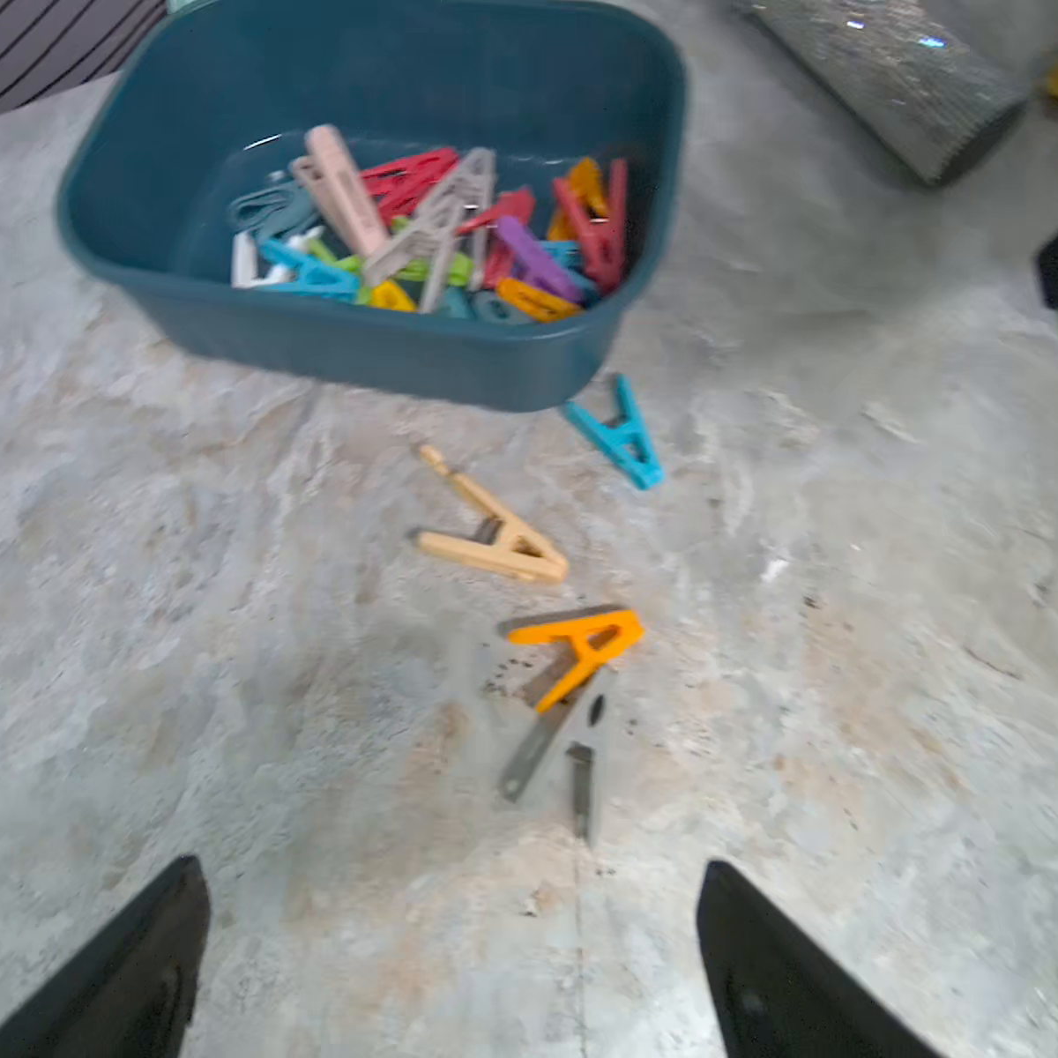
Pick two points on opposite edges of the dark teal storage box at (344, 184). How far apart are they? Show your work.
Physical size ~ 24.3 cm
Edges: (76, 156), (671, 219)
Size in the image = sqrt((671 - 76)**2 + (219 - 156)**2) = 598 px
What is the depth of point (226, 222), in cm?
31.1
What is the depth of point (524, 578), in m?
0.233
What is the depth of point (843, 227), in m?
0.277
